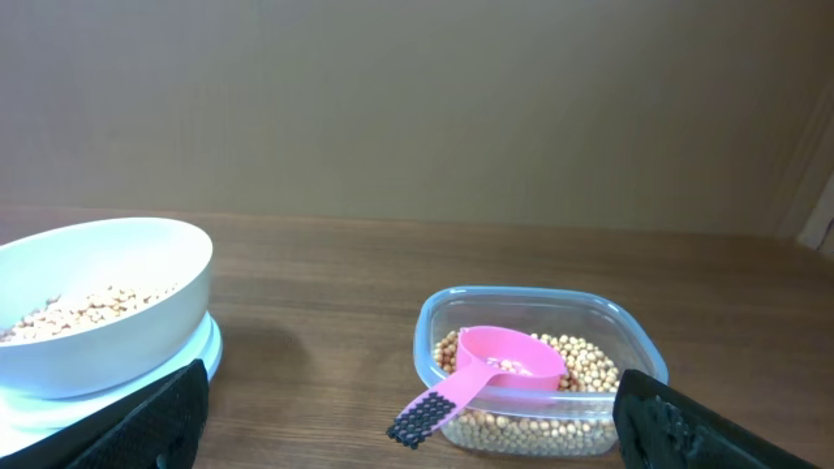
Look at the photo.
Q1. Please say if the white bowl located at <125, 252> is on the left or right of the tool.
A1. Easy: left.

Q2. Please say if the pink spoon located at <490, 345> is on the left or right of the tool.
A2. Easy: right.

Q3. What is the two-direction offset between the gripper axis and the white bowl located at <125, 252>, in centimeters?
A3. Move 25 cm left and 10 cm down.

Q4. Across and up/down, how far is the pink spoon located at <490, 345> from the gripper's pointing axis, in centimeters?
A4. It's 6 cm right and 14 cm down.

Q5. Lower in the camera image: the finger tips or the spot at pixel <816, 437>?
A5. In the camera image, the spot at pixel <816, 437> appears lower than the finger tips.

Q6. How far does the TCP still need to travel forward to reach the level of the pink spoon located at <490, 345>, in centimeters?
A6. Something like 19 cm.

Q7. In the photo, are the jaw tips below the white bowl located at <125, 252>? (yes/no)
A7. Yes.

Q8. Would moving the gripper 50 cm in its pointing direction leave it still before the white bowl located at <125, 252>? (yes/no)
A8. no

